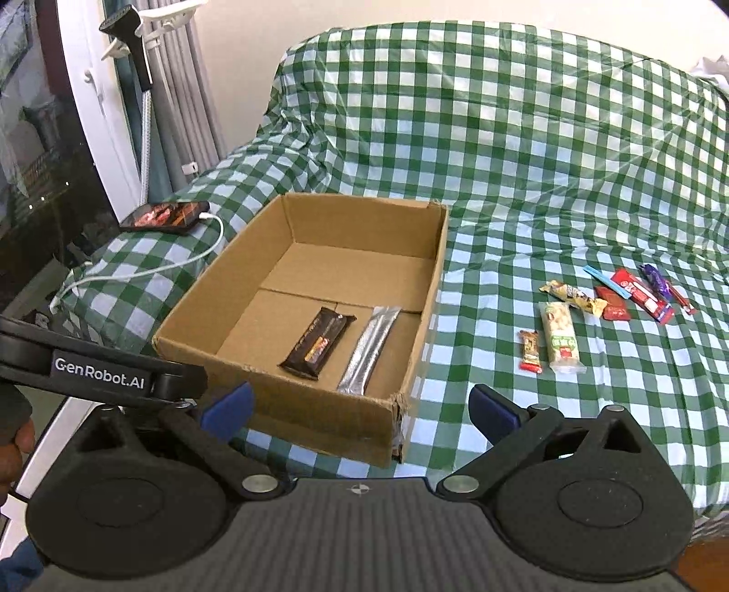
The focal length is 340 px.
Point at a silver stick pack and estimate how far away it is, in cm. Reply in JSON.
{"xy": [370, 349], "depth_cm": 41.4}
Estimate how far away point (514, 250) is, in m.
0.60
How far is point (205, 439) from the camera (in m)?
0.07
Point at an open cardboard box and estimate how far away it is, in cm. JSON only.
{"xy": [318, 422], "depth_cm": 31.8}
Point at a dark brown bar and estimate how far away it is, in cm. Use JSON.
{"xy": [316, 349], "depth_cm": 41.6}
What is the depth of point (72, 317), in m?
0.35
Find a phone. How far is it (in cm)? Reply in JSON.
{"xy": [166, 216], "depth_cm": 46.0}
